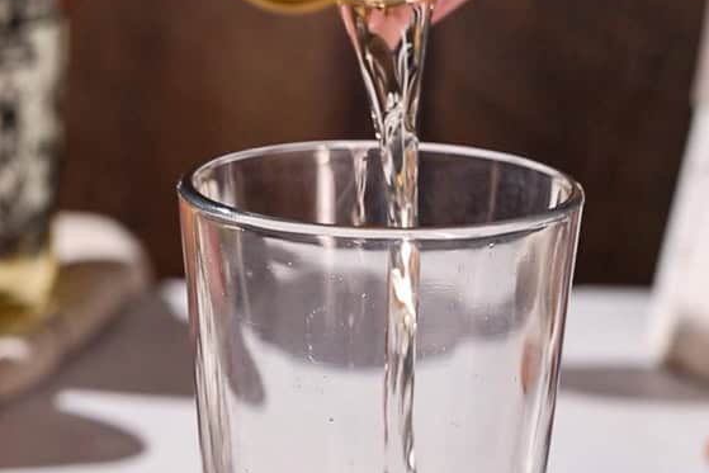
Input: The glass rim, length end to end?
Output: 0.083 metres
